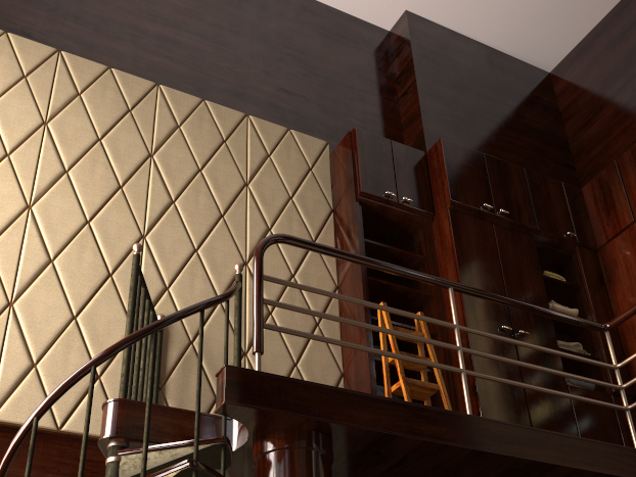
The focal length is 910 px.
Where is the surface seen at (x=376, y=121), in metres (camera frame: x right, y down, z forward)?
(0.43, -0.86, 6.58)

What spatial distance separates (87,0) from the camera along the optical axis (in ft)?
19.0

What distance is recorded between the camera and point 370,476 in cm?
404

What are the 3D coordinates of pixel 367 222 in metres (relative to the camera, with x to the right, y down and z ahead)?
(0.32, -0.10, 5.73)

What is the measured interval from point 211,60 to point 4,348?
2587 millimetres

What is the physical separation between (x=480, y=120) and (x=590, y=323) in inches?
96.5

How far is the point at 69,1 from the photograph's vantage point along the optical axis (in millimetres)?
5720

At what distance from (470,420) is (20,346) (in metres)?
2.09

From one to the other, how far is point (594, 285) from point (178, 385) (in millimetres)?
2906

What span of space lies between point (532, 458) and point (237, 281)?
1559 mm

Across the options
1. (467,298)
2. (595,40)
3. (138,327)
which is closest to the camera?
(138,327)

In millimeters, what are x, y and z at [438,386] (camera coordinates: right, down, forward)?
(629, 775, 4720)

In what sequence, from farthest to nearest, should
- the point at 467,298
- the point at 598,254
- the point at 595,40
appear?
the point at 595,40, the point at 598,254, the point at 467,298

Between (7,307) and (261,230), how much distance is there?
5.17ft

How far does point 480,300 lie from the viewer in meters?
5.34

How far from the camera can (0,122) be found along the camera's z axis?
16.1 feet

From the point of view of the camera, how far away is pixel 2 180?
186 inches

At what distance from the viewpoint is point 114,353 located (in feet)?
11.2

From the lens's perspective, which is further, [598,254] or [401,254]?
[598,254]

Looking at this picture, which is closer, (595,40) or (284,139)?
(284,139)

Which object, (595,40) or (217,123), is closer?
(217,123)

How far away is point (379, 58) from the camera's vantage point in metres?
7.04

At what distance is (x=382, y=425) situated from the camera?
12.1 ft
